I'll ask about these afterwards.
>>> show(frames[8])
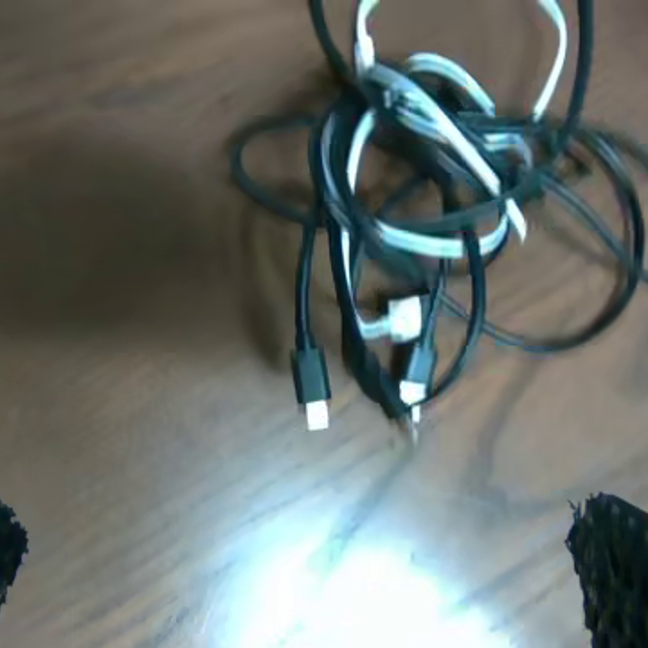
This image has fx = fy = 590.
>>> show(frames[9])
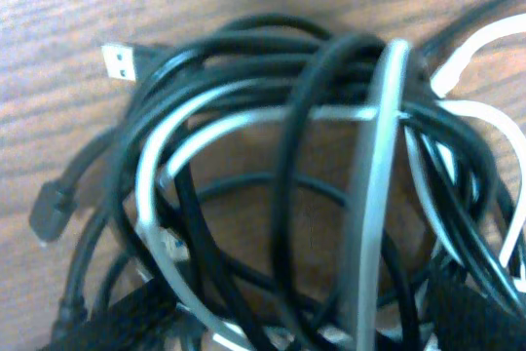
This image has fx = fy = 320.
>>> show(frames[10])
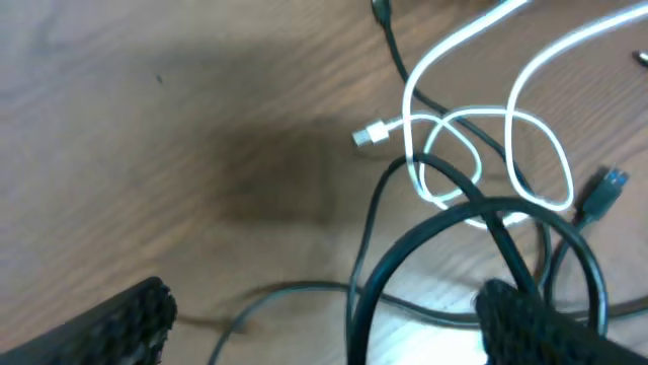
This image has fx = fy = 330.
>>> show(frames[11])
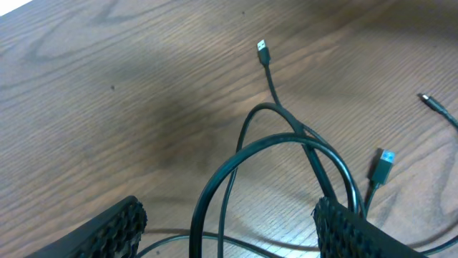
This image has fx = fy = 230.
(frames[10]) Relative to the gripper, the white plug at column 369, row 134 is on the right.
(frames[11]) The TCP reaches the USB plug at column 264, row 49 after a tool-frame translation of 4.5 cm to the right, 3.0 cm up and 25.8 cm forward.
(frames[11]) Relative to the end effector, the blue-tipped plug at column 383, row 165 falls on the right.
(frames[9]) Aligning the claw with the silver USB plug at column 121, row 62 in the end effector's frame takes 7.3 cm to the left and 5.7 cm up.
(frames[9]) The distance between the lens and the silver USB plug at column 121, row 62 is 12.9 cm.
